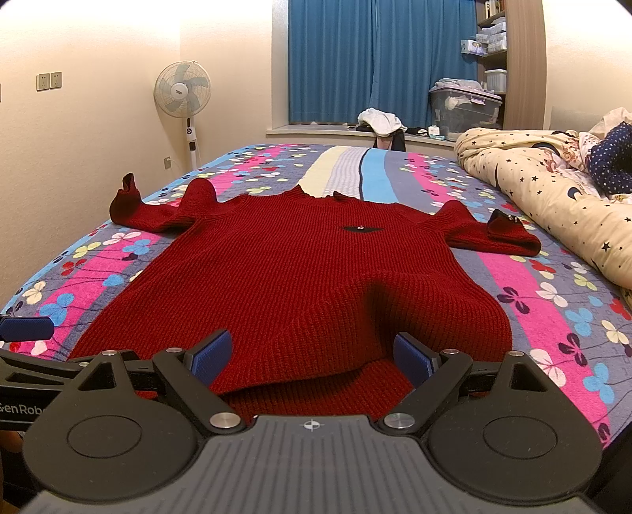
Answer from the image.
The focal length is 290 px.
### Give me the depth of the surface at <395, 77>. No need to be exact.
roughly 227 centimeters

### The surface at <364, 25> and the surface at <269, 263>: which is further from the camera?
the surface at <364, 25>

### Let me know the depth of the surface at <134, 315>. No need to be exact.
roughly 32 centimeters

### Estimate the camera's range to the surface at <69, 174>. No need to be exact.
roughly 111 centimeters

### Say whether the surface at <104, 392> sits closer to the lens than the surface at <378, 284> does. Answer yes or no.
yes

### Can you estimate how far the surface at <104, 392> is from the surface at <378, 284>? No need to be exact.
roughly 25 centimeters

